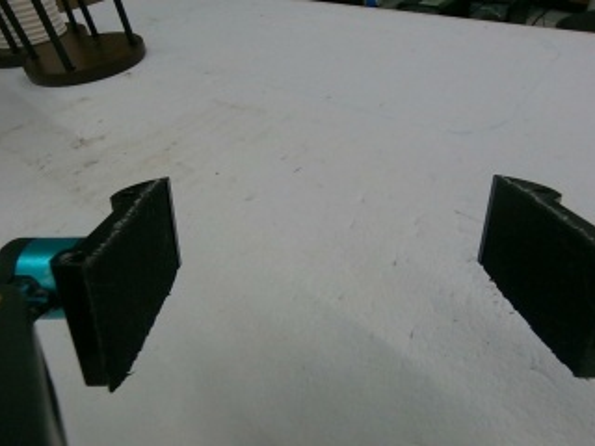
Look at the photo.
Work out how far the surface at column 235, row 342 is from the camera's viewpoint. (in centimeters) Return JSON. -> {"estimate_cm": 14.3}
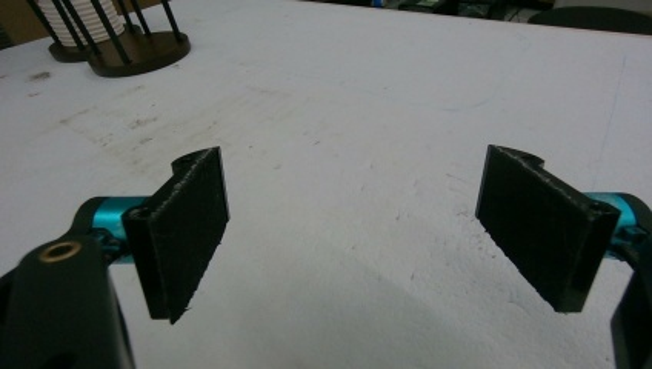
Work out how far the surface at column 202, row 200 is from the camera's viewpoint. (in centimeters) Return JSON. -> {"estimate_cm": 8.6}
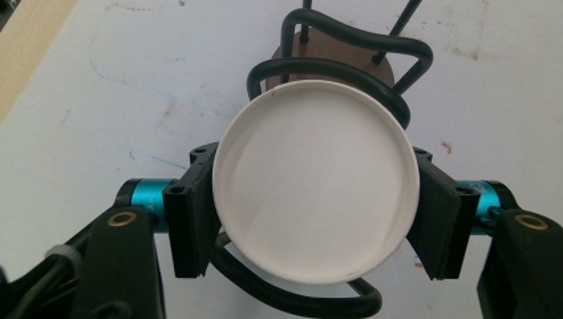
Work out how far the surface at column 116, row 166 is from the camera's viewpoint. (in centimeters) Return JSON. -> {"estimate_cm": 23.2}
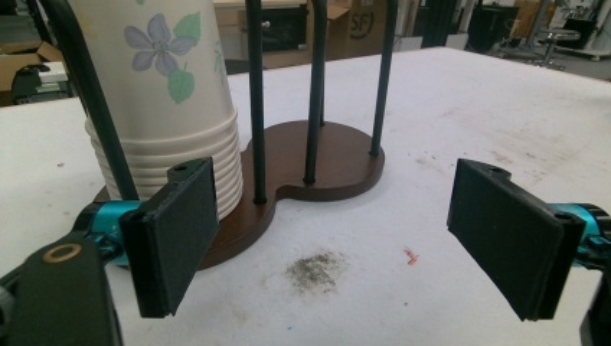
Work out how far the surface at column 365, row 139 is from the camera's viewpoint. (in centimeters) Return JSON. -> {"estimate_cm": 26.4}
